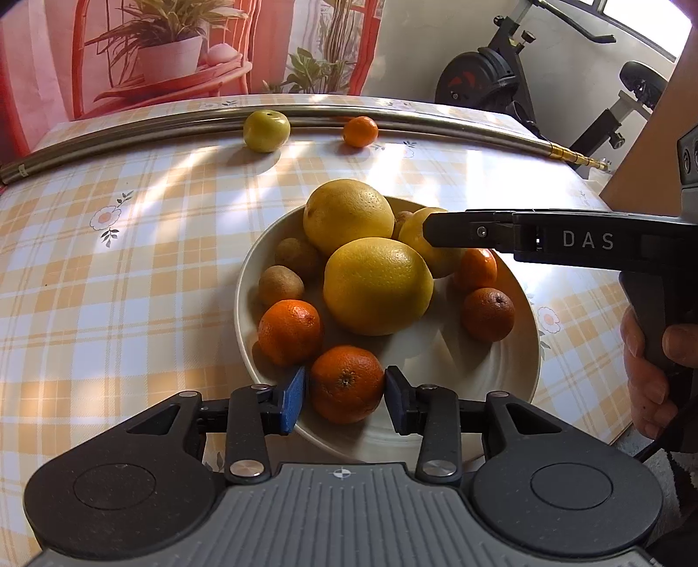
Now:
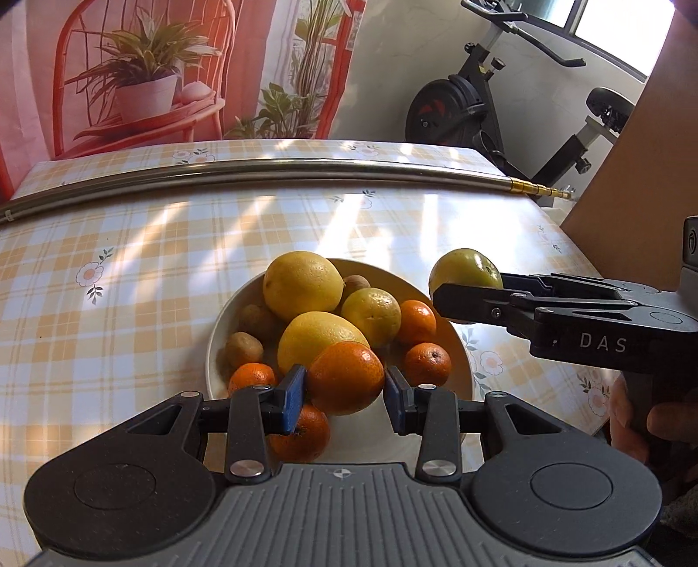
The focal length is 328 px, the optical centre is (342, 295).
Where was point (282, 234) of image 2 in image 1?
[320, 175]
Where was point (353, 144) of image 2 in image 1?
[389, 101]
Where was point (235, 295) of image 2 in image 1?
[268, 231]
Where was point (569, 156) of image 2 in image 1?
[602, 130]
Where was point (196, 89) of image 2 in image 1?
[223, 51]
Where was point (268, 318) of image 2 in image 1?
[309, 251]
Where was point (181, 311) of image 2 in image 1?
[206, 251]
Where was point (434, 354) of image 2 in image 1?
[499, 299]
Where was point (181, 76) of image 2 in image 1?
[206, 38]
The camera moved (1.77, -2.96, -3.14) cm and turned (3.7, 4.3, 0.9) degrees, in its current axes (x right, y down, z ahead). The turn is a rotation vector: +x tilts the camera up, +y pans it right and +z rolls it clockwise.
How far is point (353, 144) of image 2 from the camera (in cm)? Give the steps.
Same point in image 1: (389, 101)
Lens distortion: too large to triangulate
Depth ≈ 51.8 cm
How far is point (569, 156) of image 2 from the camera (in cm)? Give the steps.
Same point in image 1: (602, 130)
Lens distortion: too large to triangulate
Depth ≈ 73.9 cm
